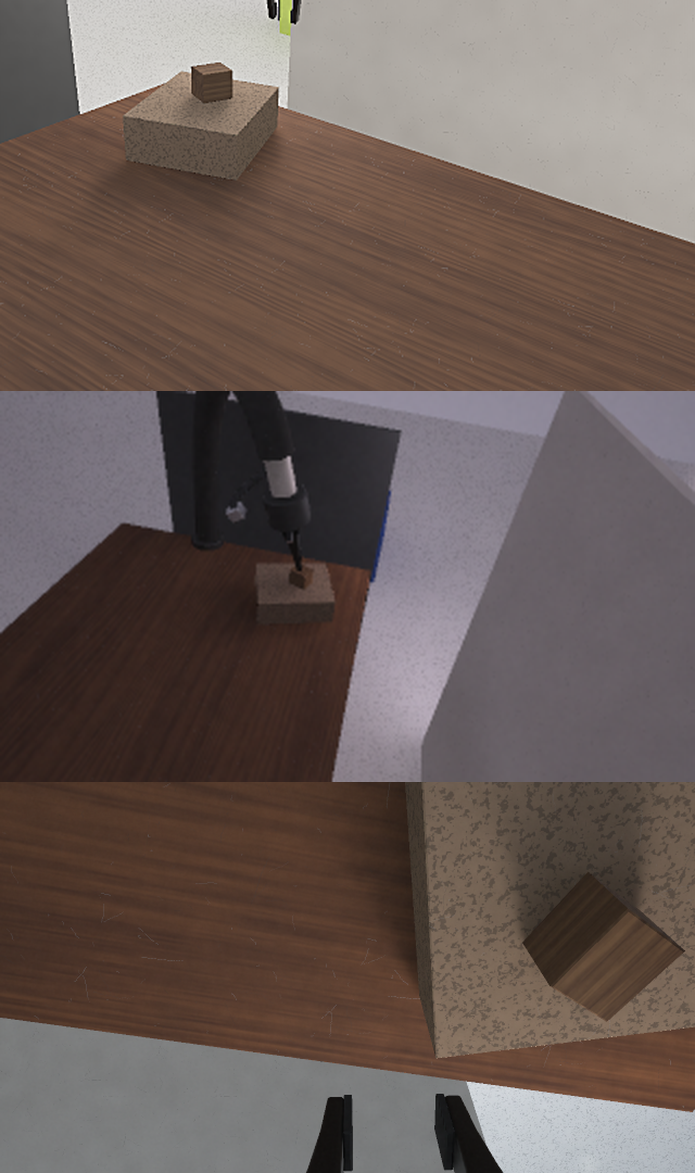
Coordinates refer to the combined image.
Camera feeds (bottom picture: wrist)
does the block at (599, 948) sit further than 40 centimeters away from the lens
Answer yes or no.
no
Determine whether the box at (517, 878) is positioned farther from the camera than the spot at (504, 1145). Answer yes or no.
no
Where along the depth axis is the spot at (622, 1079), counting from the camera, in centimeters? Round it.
Approximately 42 centimeters.
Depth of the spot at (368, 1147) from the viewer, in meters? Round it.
That's 0.78 meters.
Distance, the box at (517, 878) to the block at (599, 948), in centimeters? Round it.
5 centimeters or so.
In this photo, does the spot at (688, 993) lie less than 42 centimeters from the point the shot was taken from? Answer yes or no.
yes
